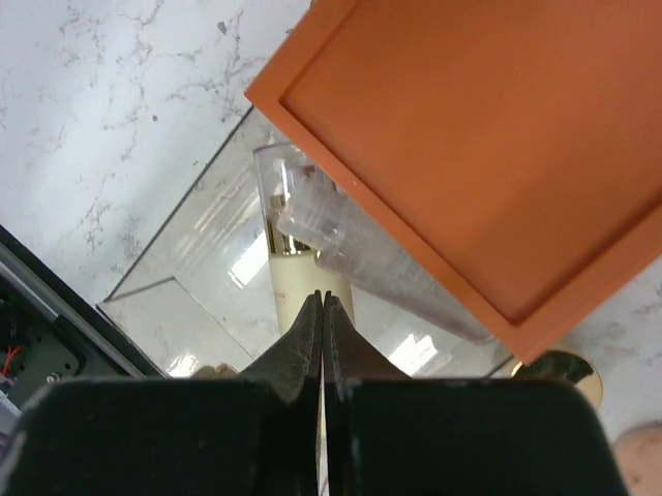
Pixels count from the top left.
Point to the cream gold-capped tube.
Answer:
(292,277)
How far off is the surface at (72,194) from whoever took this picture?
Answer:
~37.6 cm
